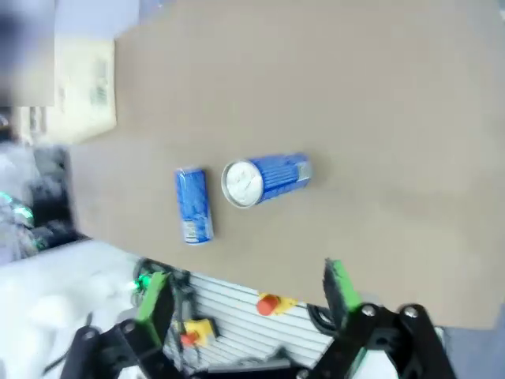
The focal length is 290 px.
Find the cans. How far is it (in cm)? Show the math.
Location: (193, 205)
Opposite edges: (189, 169), (198, 243)
Size in the image = √((198 - 189)² + (243 - 169)²) = 75 px
True size ≈ 12.8 cm
Depth = focal length × true size / size in the image = 290 × 12.8 / 75 = 49.5 cm
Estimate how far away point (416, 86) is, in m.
0.30
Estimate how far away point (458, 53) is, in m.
0.25
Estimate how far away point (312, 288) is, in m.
0.43
